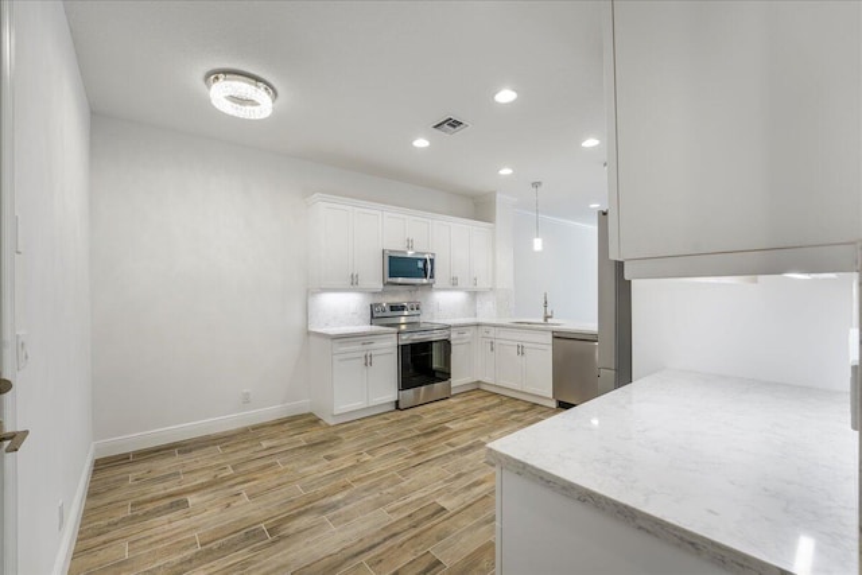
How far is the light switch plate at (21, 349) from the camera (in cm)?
124.7
